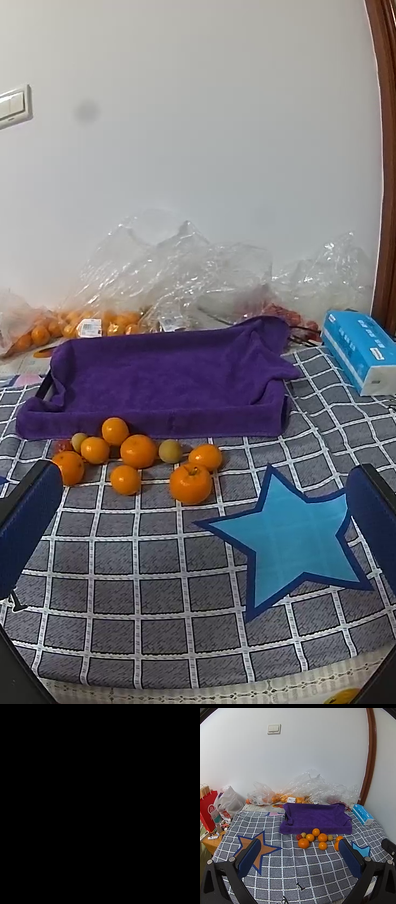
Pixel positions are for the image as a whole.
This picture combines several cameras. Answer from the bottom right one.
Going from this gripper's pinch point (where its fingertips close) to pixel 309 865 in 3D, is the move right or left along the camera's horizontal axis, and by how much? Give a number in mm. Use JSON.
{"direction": "right", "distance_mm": 35}

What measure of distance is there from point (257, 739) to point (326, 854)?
2.513 ft

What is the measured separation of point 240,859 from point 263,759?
63.7cm

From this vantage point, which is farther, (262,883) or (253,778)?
(253,778)

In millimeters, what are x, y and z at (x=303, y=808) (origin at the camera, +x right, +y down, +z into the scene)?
(31, 17, 544)

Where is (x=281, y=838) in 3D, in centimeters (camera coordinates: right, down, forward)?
(-6.8, 12.9, 35.1)

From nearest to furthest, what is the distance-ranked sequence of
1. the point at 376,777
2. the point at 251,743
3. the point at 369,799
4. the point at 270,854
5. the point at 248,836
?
the point at 270,854
the point at 248,836
the point at 251,743
the point at 376,777
the point at 369,799

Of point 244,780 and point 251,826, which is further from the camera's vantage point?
point 244,780

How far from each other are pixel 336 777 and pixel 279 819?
0.522 m

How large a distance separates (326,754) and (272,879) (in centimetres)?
73.9

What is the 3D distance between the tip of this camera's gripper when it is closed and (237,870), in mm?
94

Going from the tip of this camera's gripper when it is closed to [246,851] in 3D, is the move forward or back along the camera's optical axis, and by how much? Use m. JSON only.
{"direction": "back", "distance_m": 0.056}

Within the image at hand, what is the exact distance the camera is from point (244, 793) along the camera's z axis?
2.130ft

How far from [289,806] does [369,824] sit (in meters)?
0.527

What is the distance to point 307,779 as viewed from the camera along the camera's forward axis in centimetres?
56.9

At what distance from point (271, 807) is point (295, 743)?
17.83 inches

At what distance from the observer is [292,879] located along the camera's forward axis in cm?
20.9

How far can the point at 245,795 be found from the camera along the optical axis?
65.6cm

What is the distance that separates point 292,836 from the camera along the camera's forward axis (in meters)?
0.369

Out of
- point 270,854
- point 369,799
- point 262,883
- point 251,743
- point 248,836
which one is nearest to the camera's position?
point 262,883

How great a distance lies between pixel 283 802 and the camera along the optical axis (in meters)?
0.616

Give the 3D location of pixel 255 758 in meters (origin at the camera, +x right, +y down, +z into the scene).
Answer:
(-0.293, -0.331, 0.536)

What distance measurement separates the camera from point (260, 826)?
39.9cm

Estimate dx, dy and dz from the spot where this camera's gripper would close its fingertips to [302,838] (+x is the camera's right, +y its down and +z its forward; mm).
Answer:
(14, 79, 206)

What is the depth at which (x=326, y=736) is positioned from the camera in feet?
1.629

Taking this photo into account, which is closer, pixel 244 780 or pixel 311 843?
pixel 311 843

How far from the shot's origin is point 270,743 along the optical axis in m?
0.498
